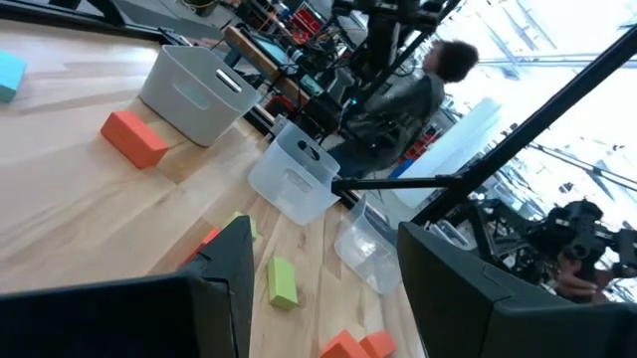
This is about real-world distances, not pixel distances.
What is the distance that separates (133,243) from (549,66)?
436.7 centimetres

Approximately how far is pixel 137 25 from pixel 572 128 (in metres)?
4.26

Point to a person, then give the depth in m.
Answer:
(408, 94), 0.671 m

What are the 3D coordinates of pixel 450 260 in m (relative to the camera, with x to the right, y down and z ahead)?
(0.031, 0.019, 0.078)

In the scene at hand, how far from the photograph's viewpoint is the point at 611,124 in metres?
3.14

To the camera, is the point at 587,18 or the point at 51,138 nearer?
the point at 51,138

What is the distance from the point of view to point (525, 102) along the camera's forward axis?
140.58 inches

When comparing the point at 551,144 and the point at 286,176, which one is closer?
the point at 286,176

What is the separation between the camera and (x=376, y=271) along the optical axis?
547 mm

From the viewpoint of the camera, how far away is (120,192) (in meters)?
0.31

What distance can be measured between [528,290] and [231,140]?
1.872 feet

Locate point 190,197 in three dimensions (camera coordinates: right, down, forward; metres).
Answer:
(-0.154, 0.018, 0.382)

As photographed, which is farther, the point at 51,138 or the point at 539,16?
the point at 539,16

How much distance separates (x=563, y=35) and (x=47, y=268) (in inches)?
173.27

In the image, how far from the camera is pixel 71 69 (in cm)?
39.4

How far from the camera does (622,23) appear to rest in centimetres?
289.6

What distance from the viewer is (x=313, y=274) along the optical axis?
0.45 m

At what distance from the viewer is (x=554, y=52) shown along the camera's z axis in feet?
11.20
